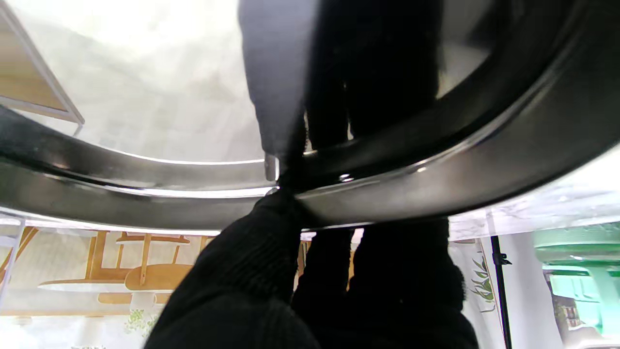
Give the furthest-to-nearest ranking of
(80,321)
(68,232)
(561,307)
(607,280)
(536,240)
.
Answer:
(561,307) > (68,232) > (80,321) > (536,240) > (607,280)

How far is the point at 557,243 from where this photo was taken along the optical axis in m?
0.278

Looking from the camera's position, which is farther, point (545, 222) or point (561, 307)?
point (561, 307)

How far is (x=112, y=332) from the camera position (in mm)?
536

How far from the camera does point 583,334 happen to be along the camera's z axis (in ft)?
3.668

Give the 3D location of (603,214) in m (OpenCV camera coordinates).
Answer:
(0.231, 0.022, 0.199)

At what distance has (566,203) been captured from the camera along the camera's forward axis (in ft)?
0.580

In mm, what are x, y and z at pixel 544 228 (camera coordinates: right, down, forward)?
(251, 45, 274)

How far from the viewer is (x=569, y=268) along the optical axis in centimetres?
27.3

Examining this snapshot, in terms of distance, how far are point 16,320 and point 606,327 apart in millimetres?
894

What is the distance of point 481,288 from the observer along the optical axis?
0.839m

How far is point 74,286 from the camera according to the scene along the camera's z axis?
0.550 m

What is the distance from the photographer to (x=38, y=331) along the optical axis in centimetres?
50.6

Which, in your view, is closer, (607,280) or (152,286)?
(607,280)

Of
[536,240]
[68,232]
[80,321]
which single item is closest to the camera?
[536,240]

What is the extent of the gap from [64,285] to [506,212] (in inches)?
30.16

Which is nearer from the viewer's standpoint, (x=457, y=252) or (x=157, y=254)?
(x=157, y=254)

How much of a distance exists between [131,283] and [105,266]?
0.067 metres

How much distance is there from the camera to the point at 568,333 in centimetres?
111.5

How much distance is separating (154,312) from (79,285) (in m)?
0.165

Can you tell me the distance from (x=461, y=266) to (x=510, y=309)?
511mm

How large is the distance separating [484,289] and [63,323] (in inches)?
43.41

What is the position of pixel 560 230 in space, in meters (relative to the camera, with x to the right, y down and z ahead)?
(0.268, 0.047, 0.273)
